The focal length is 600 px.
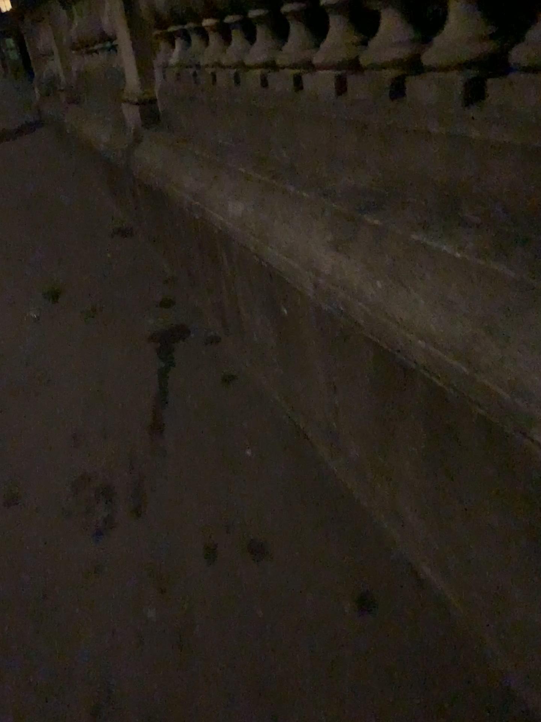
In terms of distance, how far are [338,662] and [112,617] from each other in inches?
22.0

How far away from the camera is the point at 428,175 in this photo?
1.26m

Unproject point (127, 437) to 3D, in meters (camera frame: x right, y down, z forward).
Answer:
(-0.49, 0.29, 2.04)

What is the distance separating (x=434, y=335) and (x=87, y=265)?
2.78 metres

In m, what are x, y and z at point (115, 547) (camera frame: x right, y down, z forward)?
(-0.42, 0.53, 1.64)

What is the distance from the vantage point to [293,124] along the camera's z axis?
5.90ft

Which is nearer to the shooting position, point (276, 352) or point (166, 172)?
point (276, 352)

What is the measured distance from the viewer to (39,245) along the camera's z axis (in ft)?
12.7

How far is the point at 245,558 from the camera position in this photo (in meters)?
1.55

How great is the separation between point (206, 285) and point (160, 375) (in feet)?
1.40

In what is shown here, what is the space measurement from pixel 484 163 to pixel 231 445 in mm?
1176

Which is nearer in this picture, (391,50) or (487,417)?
(487,417)

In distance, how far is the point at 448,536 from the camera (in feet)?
4.05

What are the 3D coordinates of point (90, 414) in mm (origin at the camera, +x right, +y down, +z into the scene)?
(-656, 225, 2188)

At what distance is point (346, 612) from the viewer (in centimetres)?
138

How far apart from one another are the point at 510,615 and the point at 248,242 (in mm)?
1221

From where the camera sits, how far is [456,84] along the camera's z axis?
3.88ft

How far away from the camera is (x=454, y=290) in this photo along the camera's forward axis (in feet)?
3.52

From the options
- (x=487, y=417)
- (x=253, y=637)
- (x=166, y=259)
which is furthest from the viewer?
(x=166, y=259)

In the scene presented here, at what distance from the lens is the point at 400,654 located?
1.27m

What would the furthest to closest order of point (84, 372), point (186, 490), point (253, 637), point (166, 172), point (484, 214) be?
point (166, 172)
point (84, 372)
point (186, 490)
point (253, 637)
point (484, 214)

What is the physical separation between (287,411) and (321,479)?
31cm

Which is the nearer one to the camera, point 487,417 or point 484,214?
point 487,417
